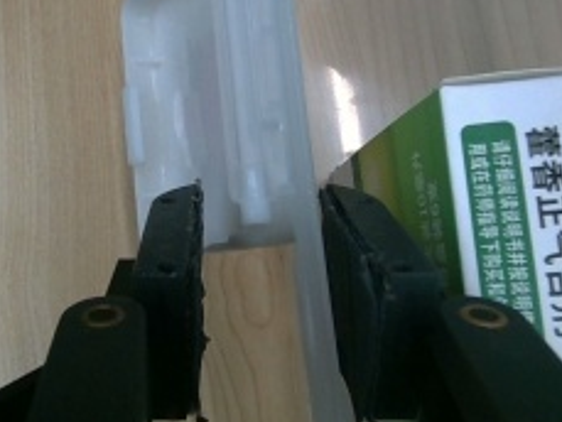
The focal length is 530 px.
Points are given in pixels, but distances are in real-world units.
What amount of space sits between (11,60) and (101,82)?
0.112 feet

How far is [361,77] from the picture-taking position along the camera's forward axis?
18.8cm

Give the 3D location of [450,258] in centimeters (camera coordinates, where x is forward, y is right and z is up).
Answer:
(8.3, 2.5, -0.7)

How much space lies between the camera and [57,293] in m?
0.173

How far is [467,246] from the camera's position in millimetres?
88

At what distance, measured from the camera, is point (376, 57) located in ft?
0.619

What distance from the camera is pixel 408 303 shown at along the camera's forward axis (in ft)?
0.241

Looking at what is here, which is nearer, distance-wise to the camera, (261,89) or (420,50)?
(261,89)

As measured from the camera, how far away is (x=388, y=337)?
0.075 m

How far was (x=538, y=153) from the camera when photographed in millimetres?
89

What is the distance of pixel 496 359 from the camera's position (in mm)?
64

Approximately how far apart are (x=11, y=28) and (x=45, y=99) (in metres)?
0.030

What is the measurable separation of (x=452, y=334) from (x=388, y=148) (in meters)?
0.040

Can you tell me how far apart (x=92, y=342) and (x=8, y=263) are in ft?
0.426

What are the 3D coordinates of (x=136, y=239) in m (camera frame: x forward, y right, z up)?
(0.176, -0.049, -0.010)

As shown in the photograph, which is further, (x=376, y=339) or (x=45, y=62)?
(x=45, y=62)

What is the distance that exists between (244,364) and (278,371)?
11 mm

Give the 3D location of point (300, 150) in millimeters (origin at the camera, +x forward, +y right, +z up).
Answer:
(78, 3, 9)

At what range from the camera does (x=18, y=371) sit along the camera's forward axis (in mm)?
170

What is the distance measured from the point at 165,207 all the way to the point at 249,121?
28mm

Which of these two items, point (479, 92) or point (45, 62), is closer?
point (479, 92)
